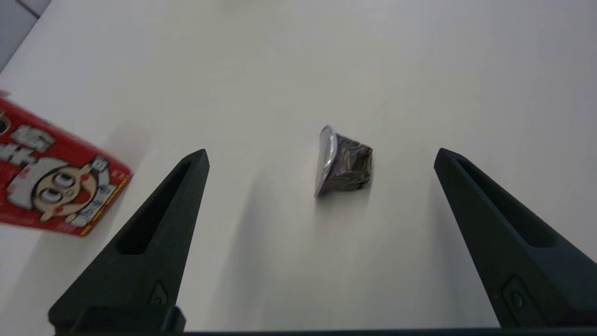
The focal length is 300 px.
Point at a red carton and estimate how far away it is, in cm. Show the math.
Position in the image: (63, 178)
Edge pixels: (20, 225), (67, 132)
Apparent size = sqrt((67 - 20)**2 + (225 - 132)**2) = 104 px
Physical size ~ 5.1 cm
Depth = focal length * physical size / apparent size = 300 * 5.1 / 104 = 14.7 cm
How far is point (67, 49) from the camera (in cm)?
24.5
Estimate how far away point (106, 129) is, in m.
0.207
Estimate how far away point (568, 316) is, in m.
0.062
